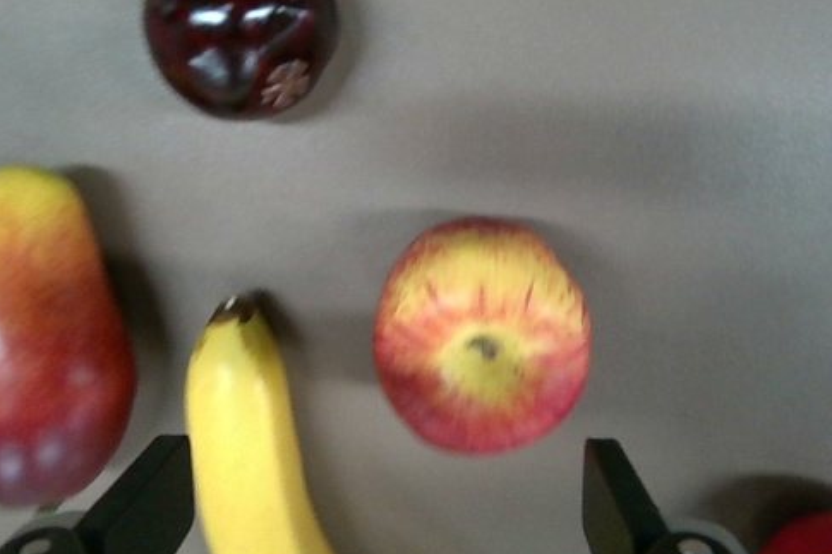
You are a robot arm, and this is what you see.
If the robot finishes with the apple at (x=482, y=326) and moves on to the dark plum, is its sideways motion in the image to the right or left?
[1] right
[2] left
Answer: [2]
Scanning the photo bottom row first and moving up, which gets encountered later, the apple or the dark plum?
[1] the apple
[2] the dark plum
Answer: [2]
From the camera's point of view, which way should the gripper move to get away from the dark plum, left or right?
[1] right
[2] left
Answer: [1]
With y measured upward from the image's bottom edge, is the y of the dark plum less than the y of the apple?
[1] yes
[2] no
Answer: [2]
